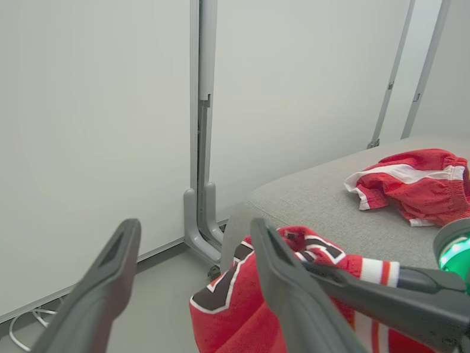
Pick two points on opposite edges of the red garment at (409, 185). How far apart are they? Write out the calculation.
True size ≈ 12.8 cm
Opposite edges: (401, 153), (421, 225)
Size in pixels = sqrt((421 - 401)^2 + (225 - 153)^2) = 75 px
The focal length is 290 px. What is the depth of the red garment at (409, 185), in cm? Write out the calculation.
Depth = focal length * true size / size in pixels = 290 * 12.8 / 75 = 49.5 cm
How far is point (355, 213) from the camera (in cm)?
49.9
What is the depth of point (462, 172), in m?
0.402
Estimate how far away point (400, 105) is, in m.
1.356
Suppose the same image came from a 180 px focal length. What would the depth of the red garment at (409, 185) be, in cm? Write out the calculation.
Depth = focal length * true size / size in pixels = 180 * 12.8 / 75 = 30.7 cm
